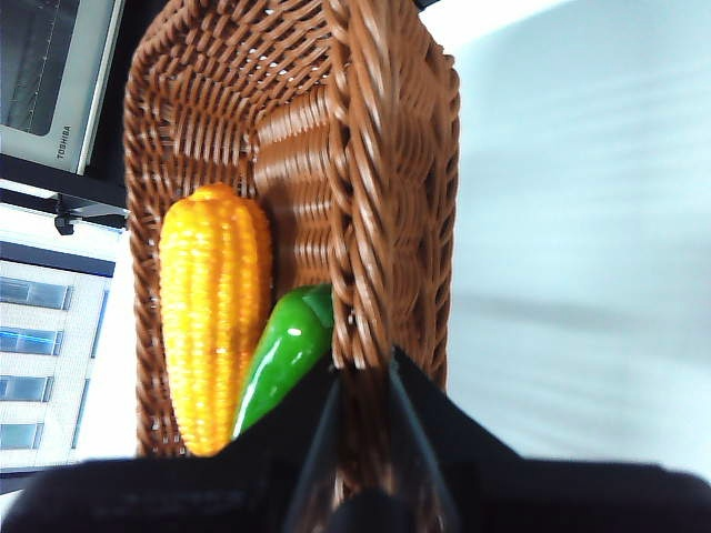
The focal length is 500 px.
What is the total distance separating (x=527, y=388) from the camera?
28.5cm

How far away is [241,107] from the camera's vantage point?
0.256 metres

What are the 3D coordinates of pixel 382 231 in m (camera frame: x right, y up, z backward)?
(0.004, 0.008, -0.113)

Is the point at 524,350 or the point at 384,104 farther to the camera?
the point at 524,350

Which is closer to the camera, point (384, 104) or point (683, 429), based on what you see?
point (384, 104)

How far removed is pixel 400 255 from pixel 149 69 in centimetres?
18.1

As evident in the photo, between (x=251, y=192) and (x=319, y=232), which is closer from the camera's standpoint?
(x=319, y=232)

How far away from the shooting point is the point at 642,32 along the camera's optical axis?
27.3 cm

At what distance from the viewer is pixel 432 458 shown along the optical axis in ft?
0.264

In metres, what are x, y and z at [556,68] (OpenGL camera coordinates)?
(0.118, 0.122, -0.311)

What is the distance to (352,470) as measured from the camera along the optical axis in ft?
0.380

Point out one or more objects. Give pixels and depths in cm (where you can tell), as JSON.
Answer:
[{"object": "corn", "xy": [213, 317], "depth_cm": 21.7}, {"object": "basket", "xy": [383, 167], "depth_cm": 11.2}, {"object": "microwave", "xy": [50, 83]}]

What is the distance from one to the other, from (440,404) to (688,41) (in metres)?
0.258

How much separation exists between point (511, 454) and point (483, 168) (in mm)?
282

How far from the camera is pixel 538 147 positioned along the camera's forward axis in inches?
12.20

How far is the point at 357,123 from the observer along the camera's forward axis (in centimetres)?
11.3

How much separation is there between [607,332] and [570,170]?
95 millimetres

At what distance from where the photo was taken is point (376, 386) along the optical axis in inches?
4.47
